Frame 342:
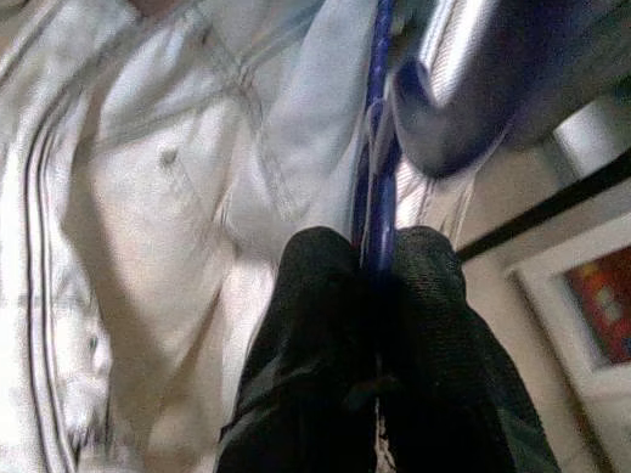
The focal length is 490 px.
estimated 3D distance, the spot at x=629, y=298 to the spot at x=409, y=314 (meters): 1.139
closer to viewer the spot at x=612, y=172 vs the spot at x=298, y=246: spot at x=298, y=246
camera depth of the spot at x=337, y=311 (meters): 0.070
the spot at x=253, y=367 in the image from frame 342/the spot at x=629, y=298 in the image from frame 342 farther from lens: spot at x=629, y=298 in the image from frame 342
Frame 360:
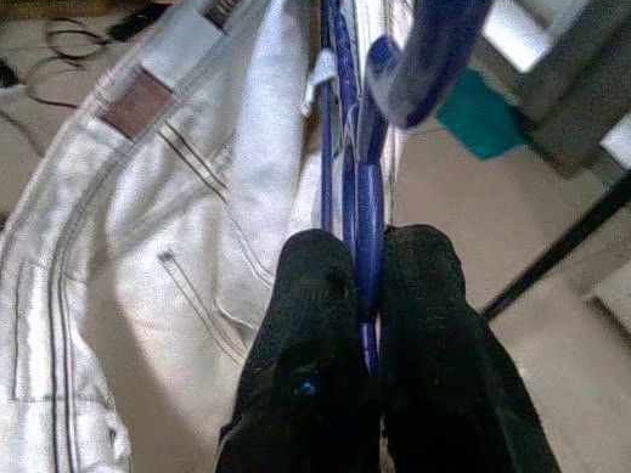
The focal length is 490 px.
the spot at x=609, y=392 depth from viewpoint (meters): 1.006
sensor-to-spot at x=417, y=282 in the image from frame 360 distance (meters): 0.077
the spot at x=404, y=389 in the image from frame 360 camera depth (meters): 0.062
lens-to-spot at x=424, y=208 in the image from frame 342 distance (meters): 0.099
